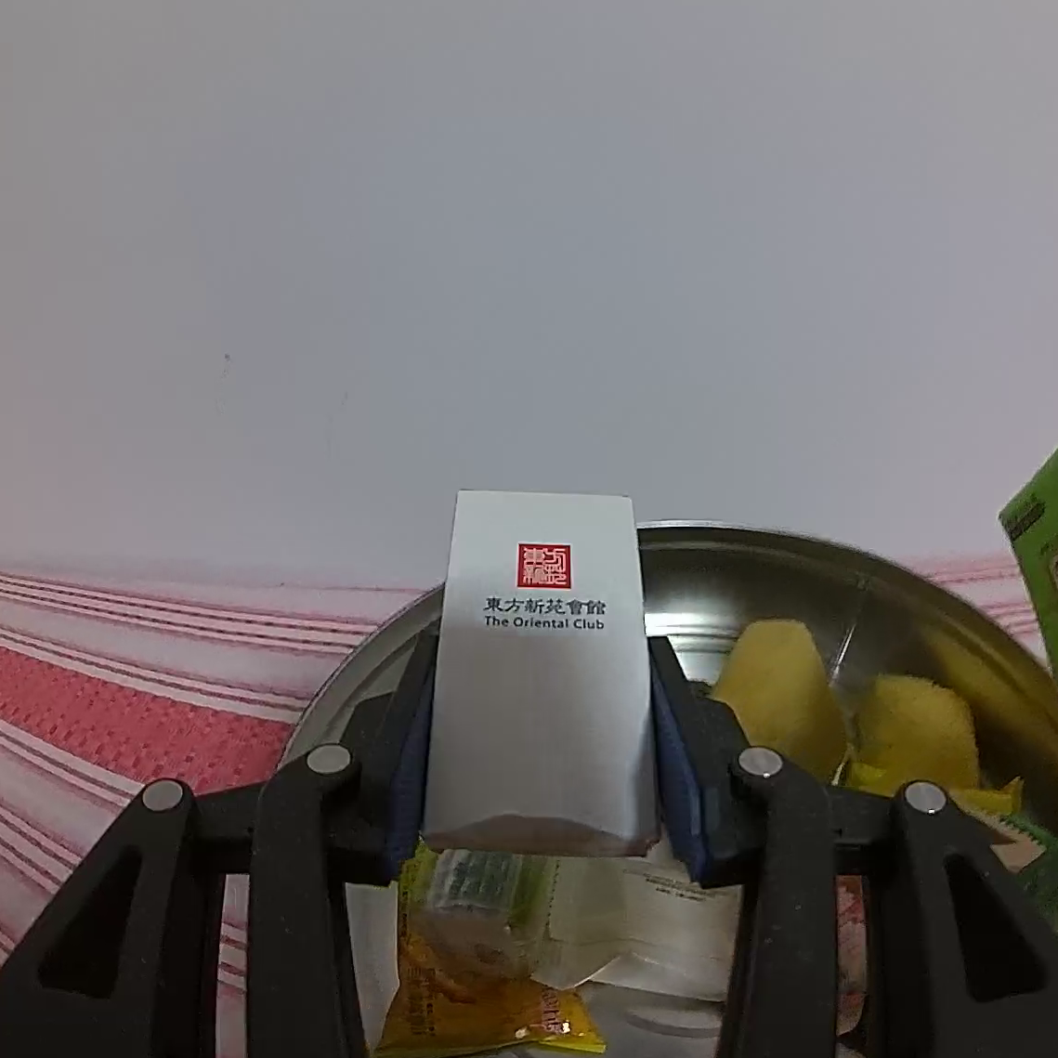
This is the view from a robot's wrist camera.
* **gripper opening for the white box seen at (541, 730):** 0.038 metres
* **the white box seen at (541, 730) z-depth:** 0.090 metres
